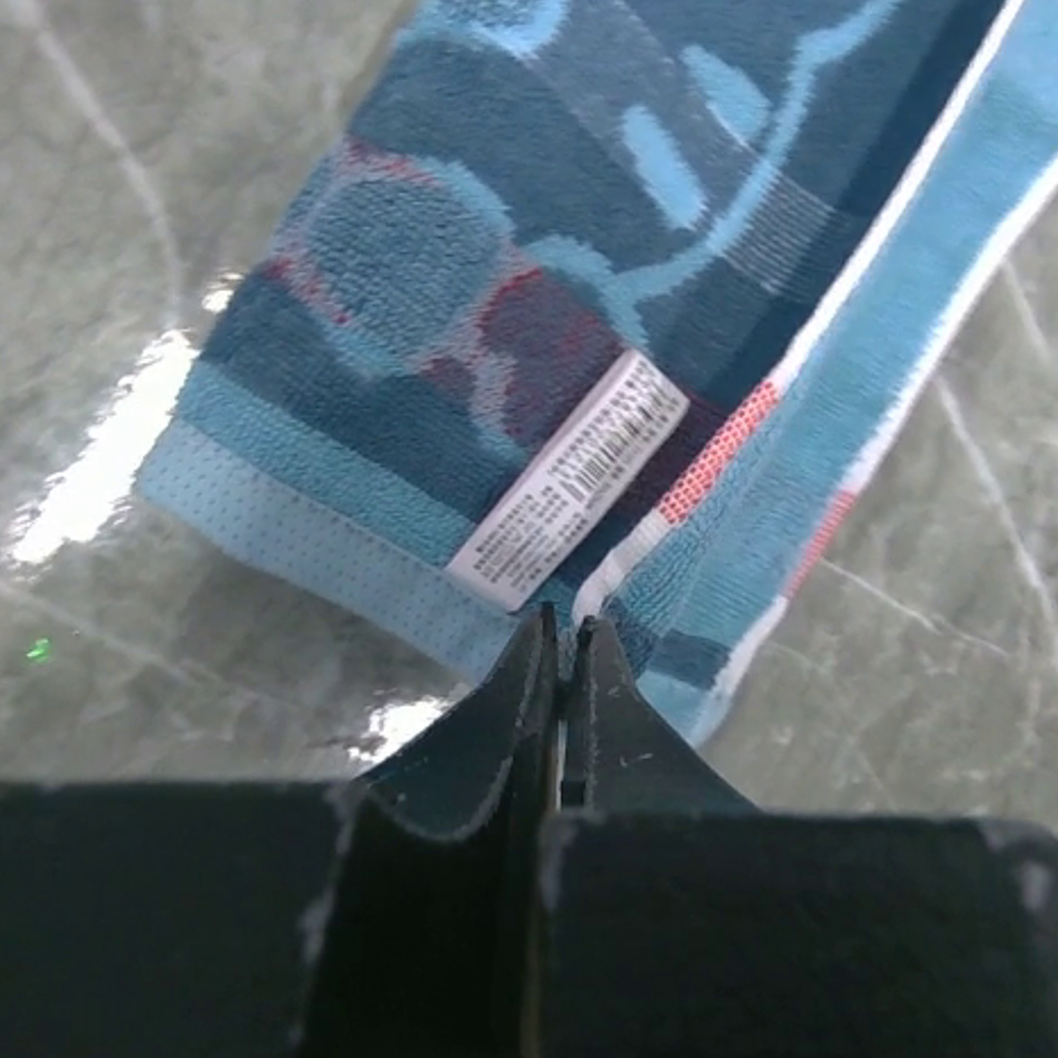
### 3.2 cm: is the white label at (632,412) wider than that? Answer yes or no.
No.

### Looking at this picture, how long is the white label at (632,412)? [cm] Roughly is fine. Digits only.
6

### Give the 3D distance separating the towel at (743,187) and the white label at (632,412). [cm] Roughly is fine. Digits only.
5

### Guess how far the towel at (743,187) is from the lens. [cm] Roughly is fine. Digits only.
18

